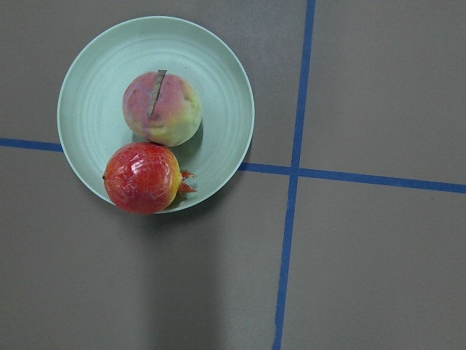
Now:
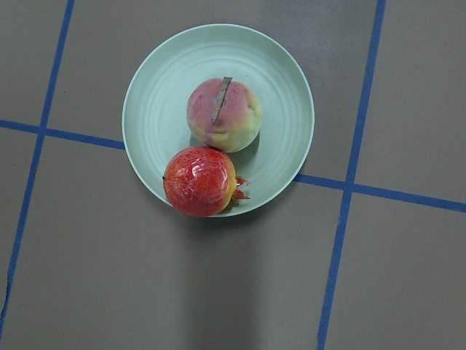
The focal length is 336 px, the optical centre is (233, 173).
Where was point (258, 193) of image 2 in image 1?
[206, 185]
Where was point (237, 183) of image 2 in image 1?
[182, 176]
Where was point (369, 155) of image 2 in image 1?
[311, 139]
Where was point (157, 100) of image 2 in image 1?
[94, 98]
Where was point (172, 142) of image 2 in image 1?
[114, 140]
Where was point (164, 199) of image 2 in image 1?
[108, 199]
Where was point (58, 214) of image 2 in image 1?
out of view
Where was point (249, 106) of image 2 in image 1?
[186, 98]
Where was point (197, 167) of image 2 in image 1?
[137, 163]
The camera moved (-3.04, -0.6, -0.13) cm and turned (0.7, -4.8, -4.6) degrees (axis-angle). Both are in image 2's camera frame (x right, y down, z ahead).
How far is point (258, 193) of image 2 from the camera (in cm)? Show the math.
Match in image 1: (206, 185)
Lens distortion: small
Without the rotation = (206, 185) rotated by (-0.7, 4.8, 4.6) degrees = (233, 188)
Shift in x = 233 - 258 = -25 px
Pixels from centre = 233 - 233 = 0 px
Depth = (focal length * move right - pixels from centre * move ahead) / shift = (336 * (-3.04) - 0 * (-0.13)) / (-25) = (-1021.44 - 0) / (-25) = -1021.44 / (-25) = 40.9 cm
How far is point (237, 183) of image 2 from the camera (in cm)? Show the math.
Match in image 1: (182, 176)
Lens distortion: small
Without the rotation = (182, 176) rotated by (-0.7, 4.8, 4.6) degrees = (210, 177)
Shift in x = 210 - 237 = -27 px
Pixels from centre = 210 - 233 = -23 px
Depth = (focal length * move right - pixels from centre * move ahead) / shift = (336 * (-3.04) - (-23) * (-0.13)) / (-27) = (-1021.44 - 2.99) / (-27) = -1024.43 / (-27) = 37.9 cm
